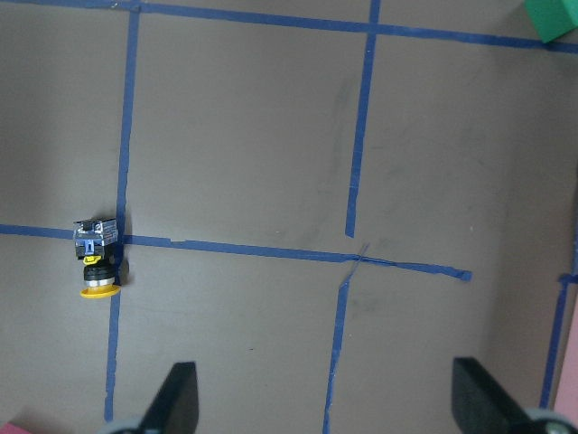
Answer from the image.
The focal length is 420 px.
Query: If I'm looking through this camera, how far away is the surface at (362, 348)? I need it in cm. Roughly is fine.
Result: 46 centimeters.
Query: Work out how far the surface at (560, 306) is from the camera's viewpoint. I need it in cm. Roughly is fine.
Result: 45 centimeters.
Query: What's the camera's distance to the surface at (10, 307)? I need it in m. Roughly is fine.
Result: 0.46 meters.
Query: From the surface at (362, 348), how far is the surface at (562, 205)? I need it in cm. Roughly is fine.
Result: 26 centimeters.
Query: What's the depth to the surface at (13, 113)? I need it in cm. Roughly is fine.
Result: 44 centimeters.
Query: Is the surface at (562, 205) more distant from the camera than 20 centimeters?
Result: Yes.
